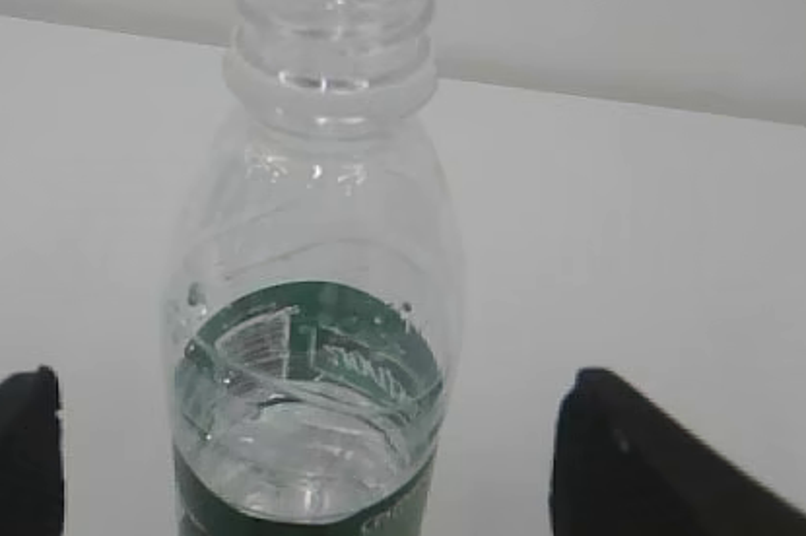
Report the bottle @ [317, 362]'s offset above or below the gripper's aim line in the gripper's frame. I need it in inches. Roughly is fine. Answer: 1 in down.
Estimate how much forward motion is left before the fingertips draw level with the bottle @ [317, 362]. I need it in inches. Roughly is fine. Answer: 2 in.
